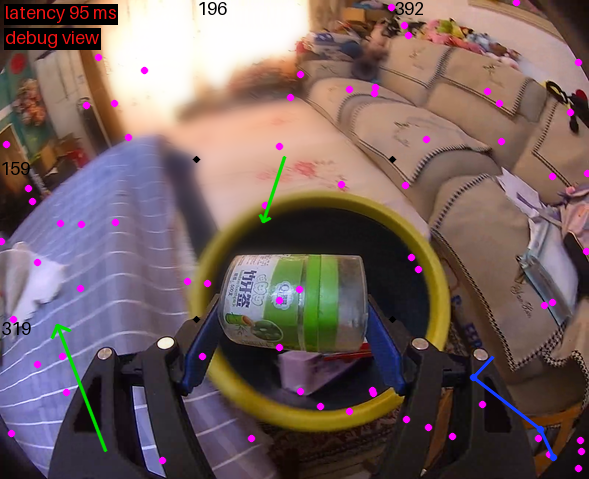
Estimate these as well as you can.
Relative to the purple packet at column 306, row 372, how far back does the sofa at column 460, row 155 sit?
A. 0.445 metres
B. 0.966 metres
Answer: A
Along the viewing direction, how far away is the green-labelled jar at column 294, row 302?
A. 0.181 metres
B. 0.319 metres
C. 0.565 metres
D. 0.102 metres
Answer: D
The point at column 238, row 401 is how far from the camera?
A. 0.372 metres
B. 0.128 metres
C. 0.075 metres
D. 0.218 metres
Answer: B
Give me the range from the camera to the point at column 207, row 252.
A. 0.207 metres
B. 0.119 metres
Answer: A
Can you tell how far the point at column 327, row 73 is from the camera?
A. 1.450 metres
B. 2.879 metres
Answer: A
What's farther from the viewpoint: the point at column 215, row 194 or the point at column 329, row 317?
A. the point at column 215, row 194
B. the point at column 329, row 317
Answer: A
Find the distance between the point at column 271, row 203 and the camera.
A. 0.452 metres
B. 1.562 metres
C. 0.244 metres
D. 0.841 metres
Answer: C
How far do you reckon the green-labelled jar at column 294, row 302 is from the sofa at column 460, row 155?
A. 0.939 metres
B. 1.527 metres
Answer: A
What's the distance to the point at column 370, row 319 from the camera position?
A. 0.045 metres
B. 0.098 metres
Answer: B
